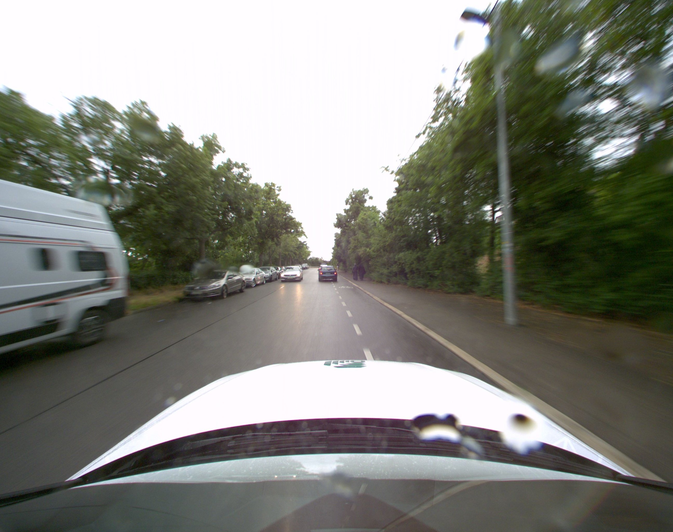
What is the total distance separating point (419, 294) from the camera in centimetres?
1195

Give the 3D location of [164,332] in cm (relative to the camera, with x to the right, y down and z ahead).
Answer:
(-419, 160, 599)

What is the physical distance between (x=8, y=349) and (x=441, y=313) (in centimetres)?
878

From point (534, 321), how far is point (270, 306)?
7.99m

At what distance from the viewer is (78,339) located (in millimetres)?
4970

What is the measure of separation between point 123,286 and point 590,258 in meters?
12.2

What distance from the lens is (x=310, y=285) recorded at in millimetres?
18338

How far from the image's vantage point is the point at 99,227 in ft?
18.5

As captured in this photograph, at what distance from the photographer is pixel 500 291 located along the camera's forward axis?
10187 millimetres

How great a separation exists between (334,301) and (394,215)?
8.56 m

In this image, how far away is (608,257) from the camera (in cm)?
668

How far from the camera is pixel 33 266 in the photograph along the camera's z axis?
422 centimetres

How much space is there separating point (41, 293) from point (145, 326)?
2.67 m

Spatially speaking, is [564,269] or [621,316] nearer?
[621,316]

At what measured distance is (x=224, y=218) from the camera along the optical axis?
62.4ft

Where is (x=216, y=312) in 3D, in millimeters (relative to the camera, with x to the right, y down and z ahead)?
(-4097, 1561, 8253)

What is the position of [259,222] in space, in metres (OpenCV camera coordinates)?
(-9.56, -4.83, 29.56)

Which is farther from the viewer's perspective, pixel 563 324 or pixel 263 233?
pixel 263 233

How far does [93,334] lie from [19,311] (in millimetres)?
1381

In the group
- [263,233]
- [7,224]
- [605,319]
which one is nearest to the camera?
[7,224]

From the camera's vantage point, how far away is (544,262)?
7.88 m

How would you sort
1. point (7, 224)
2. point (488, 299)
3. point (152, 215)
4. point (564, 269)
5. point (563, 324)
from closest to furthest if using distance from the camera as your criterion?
point (7, 224) < point (563, 324) < point (564, 269) < point (488, 299) < point (152, 215)

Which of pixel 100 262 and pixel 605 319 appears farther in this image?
pixel 605 319
